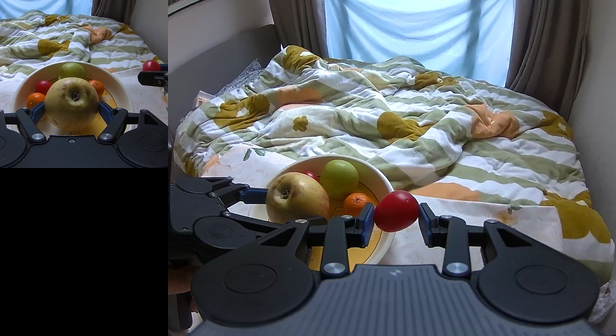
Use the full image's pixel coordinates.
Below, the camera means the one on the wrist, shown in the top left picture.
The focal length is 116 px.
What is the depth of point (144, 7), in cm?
77.8
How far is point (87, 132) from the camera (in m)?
0.16
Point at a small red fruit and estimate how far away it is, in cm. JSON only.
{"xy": [43, 85], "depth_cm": 19.1}
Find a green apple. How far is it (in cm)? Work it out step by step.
Position in the image: (72, 70)
Endpoints: (59, 71), (84, 71)
Size in the image = 84 - 59 = 25 px
Physical size ≈ 4.3 cm
Depth = focal length · physical size / size in the image = 116 · 4.3 / 25 = 20.0 cm
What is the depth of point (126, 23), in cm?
110.0
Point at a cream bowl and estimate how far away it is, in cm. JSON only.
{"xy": [120, 88], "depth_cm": 19.5}
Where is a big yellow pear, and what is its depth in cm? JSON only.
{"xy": [72, 103], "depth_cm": 11.2}
